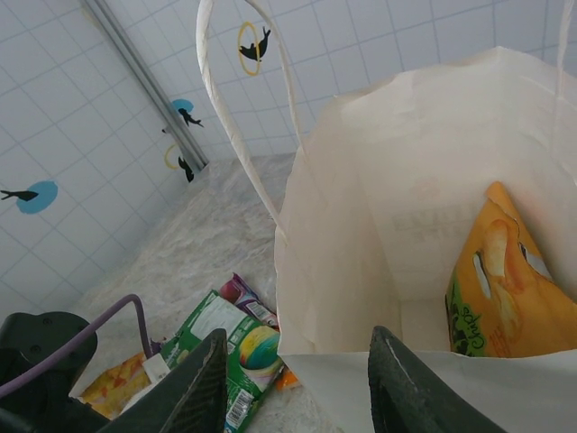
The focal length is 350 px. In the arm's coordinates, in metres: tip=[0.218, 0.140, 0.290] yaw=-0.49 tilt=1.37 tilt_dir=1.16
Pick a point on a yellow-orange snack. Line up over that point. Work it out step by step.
Yellow-orange snack: at (508, 310)
Going straight down, the gripper lands: below the picture
Error right in the picture: about 0.086 m
Error up in the picture: about 0.092 m
Picture right, in the arm's axes = (cos(yaw), sin(yaw)) = (cos(-0.49), sin(-0.49)) = (0.882, -0.471)
Picture up, in the arm's axes = (-sin(yaw), cos(yaw)) = (0.471, 0.882)
Move = error right * picture right + error up * picture up = 0.086 * (0.882, -0.471) + 0.092 * (0.471, 0.882) = (0.119, 0.041) m
Goal = tip + move = (0.218, 0.140) + (0.119, 0.041) = (0.337, 0.181) m
Length of the move = sqrt(0.119^2 + 0.041^2) = 0.126 m
Already lined up (within 0.02 m)? 0.126 >= 0.02, so no
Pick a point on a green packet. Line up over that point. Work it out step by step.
Green packet: at (255, 364)
Going straight down, the gripper lands: below the picture
Error right in the picture: about -0.158 m
Error up in the picture: about 0.157 m
Picture right, in the arm's axes = (cos(yaw), sin(yaw)) = (cos(-0.49), sin(-0.49)) = (0.882, -0.471)
Picture up, in the arm's axes = (-sin(yaw), cos(yaw)) = (0.471, 0.882)
Move = error right * picture right + error up * picture up = -0.158 * (0.882, -0.471) + 0.157 * (0.471, 0.882) = (-0.065, 0.213) m
Goal = tip + move = (0.218, 0.140) + (-0.065, 0.213) = (0.153, 0.353) m
Length of the move = sqrt((-0.065)^2 + 0.213^2) = 0.223 m
Already lined up (within 0.02 m)? 0.223 >= 0.02, so no
